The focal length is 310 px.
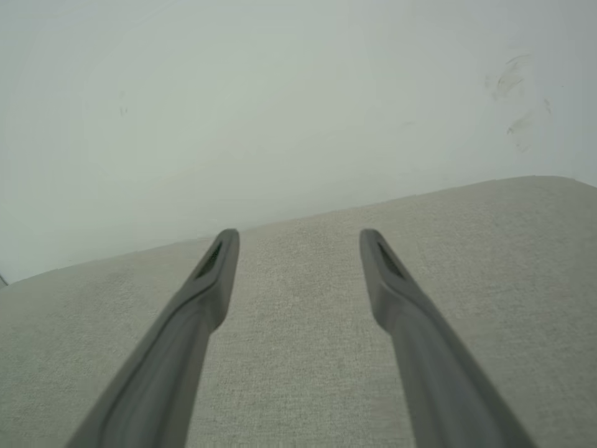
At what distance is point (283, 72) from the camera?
1.869 feet

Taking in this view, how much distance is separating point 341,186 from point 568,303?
466 mm

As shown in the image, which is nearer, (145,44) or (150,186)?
(145,44)

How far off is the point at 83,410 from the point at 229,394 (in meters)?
0.14

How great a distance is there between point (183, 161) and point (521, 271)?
0.63 metres

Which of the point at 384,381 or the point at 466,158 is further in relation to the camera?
the point at 466,158

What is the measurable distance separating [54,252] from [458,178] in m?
1.04

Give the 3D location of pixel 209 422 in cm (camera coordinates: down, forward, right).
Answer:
(15.2, 22.9, -6.8)

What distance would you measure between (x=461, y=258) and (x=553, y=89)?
478 mm

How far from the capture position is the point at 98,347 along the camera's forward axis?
331mm

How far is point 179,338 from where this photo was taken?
0.07 m

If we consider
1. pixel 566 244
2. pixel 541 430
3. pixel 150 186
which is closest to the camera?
pixel 541 430

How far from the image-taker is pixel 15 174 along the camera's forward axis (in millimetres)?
710

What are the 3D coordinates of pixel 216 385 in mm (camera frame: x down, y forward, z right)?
(136, 253, -69)

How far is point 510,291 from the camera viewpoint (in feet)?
0.88

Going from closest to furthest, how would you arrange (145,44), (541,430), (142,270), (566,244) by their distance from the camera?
1. (541,430)
2. (566,244)
3. (142,270)
4. (145,44)

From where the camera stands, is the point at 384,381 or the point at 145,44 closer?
the point at 384,381

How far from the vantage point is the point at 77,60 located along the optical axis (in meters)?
0.58

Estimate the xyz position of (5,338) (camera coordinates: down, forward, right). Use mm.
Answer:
(160, 399, -407)

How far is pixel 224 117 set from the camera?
24.25 inches

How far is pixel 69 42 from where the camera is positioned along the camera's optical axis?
568 millimetres

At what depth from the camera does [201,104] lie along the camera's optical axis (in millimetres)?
607

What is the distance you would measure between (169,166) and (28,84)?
337 mm
